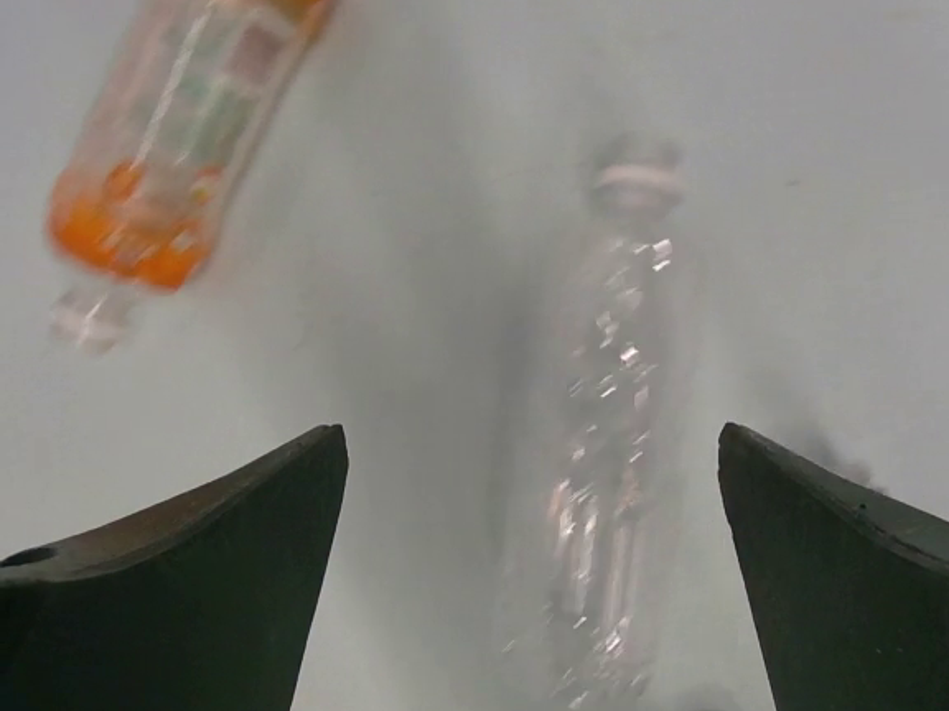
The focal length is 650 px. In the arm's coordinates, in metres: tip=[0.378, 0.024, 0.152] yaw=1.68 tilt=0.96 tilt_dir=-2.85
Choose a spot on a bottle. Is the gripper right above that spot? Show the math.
Bottle: at (218, 38)
Going straight down, the gripper lands at: (613, 421)
Error right in the image ≈ -0.153 m
Error up in the image ≈ 0.162 m
Image right, in the arm's axes = (cos(yaw), sin(yaw)) = (cos(1.68), sin(1.68)) = (-0.109, 0.994)
Image up, in the arm's axes = (-sin(yaw), cos(yaw)) = (-0.994, -0.109)
Move = error right × image right + error up × image up = -0.153 × (-0.109, 0.994) + 0.162 × (-0.994, -0.109) = (-0.144, -0.170) m
Goal = tip + move = (0.378, 0.024) + (-0.144, -0.170) = (0.234, -0.146) m
Length of the move = √((-0.144)² + (-0.170)²) = 0.223 m
Lined up (within 0.02 m)? 0.223 ≥ 0.02, so no
